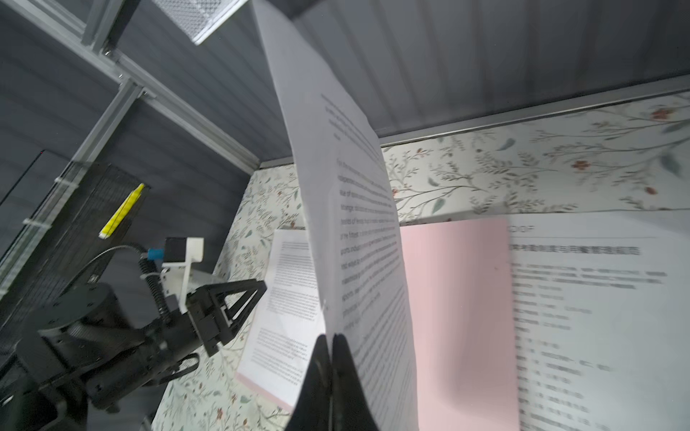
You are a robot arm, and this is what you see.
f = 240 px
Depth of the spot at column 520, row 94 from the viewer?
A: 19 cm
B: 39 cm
B
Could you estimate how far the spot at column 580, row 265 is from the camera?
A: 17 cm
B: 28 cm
B
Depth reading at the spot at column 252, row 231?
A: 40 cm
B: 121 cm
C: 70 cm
C
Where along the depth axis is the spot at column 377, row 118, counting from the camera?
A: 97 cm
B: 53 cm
B
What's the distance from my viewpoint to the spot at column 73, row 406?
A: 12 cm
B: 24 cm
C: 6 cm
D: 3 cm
B
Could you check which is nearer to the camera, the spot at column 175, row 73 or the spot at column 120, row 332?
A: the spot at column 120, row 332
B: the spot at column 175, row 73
A
